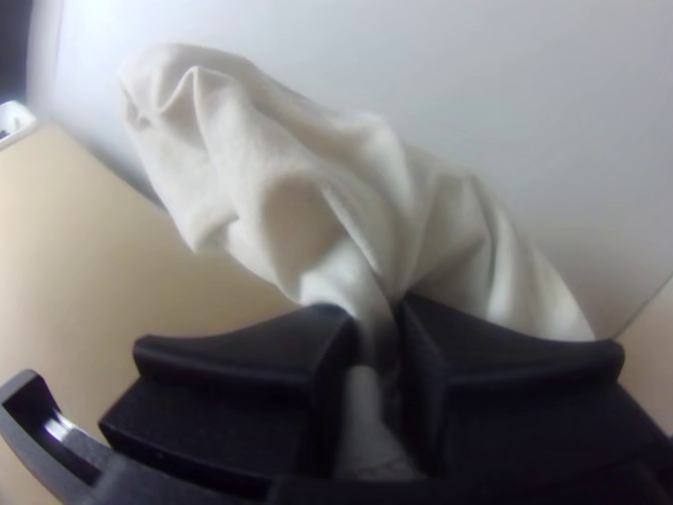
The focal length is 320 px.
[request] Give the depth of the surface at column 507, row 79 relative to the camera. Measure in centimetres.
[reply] 33.5 cm
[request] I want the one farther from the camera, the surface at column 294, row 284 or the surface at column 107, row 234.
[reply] the surface at column 107, row 234
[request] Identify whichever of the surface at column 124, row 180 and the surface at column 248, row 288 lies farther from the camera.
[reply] the surface at column 124, row 180
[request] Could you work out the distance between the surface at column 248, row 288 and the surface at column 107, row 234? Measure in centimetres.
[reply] 27.7 cm
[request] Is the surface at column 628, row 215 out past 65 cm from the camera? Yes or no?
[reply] no
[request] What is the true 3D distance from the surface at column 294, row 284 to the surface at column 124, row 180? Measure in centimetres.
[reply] 73.9 cm
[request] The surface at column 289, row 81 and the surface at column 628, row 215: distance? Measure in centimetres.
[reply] 59.7 cm
